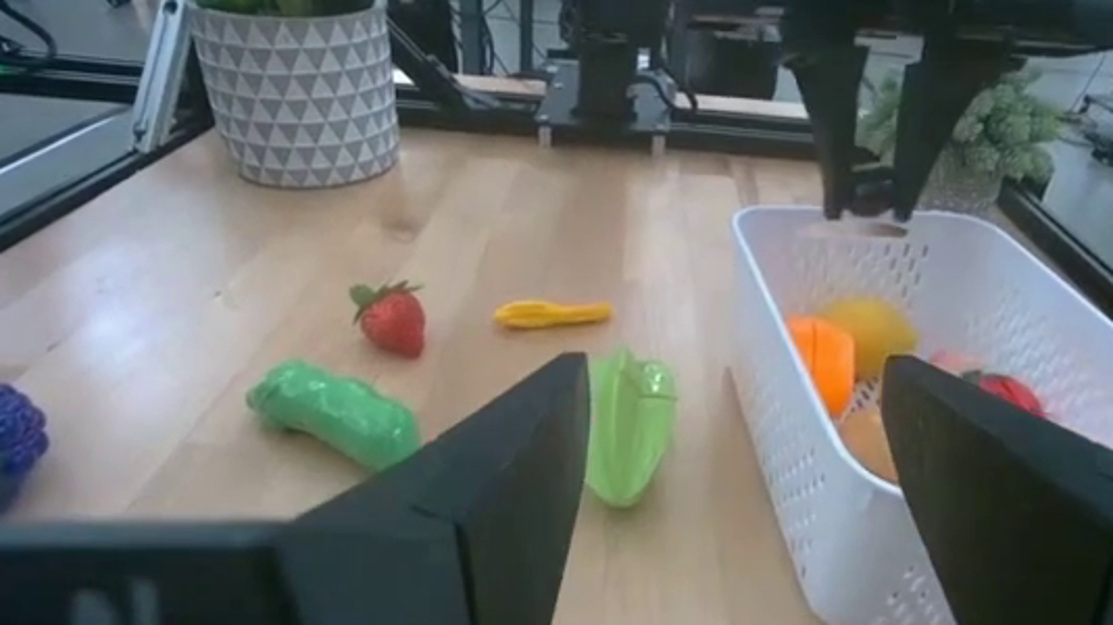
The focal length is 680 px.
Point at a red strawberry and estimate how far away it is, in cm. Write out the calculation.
Pixel: (392, 317)
Edge pixels: (386, 285), (391, 350)
Span in pixels = sqrt((391 - 386)**2 + (350 - 285)**2) = 65 px
Real span ~ 3.4 cm
Distance from the camera = focal length * real span / span in pixels = 680 * 3.4 / 65 = 35.6 cm
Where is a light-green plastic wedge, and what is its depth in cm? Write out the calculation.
Pixel: (632, 421)
Edge pixels: (628, 507), (634, 358)
Span in pixels = sqrt((634 - 628)**2 + (507 - 358)**2) = 149 px
Real span ~ 6.8 cm
Distance from the camera = focal length * real span / span in pixels = 680 * 6.8 / 149 = 31.0 cm
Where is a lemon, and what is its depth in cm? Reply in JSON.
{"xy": [878, 326], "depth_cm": 35.0}
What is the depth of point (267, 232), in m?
0.454
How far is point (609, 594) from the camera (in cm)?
25.4
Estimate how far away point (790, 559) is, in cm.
27.5
